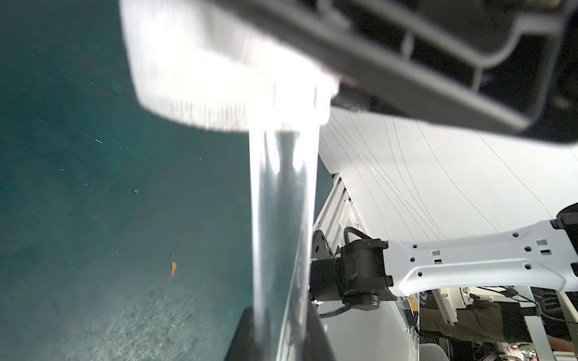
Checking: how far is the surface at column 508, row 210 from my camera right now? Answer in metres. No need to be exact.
0.63 metres
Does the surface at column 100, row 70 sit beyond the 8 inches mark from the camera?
Yep
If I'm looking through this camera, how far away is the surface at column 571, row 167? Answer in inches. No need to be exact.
22 inches
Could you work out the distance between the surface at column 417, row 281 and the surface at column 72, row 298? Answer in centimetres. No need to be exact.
39 centimetres
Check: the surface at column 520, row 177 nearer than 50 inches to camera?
Yep
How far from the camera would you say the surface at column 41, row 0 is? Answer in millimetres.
251 millimetres
